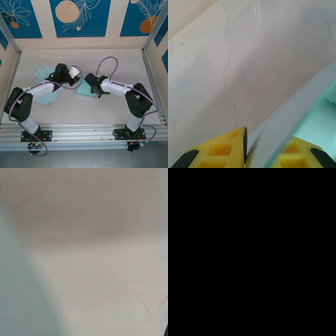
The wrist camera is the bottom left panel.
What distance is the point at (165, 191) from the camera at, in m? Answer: roughly 0.17 meters
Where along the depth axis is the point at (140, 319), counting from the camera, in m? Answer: roughly 0.18 meters
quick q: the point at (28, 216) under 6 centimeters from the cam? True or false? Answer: false
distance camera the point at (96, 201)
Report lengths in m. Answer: roughly 0.16 meters
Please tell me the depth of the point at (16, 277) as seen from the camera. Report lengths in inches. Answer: roughly 6 inches
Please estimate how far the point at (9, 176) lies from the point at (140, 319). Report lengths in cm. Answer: roughly 9 centimeters
